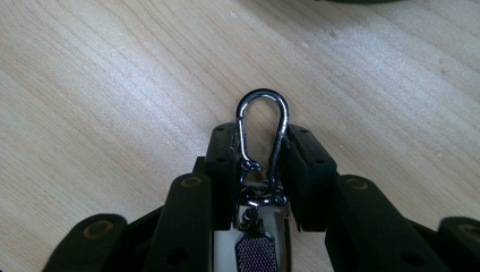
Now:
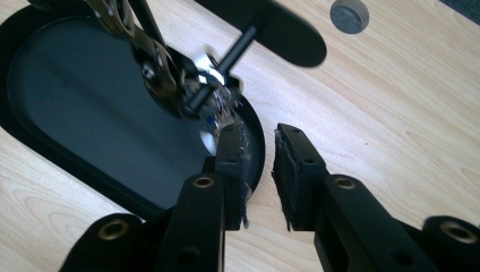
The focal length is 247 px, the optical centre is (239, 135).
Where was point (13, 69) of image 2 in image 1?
out of view
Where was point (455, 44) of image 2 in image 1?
out of view
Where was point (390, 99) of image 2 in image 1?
out of view
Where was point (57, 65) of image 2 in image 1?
out of view
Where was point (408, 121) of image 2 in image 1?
out of view
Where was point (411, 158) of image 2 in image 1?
out of view
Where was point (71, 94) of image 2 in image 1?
out of view
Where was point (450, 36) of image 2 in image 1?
out of view
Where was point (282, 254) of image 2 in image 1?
out of view
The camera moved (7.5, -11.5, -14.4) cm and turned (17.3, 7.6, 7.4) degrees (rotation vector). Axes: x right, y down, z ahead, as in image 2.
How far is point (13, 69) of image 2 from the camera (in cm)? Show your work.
In image 1: out of view, so can't triangulate
Depth ≈ 26.2 cm
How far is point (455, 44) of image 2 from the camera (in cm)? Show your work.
In image 1: out of view, so can't triangulate
Depth ≈ 30.6 cm
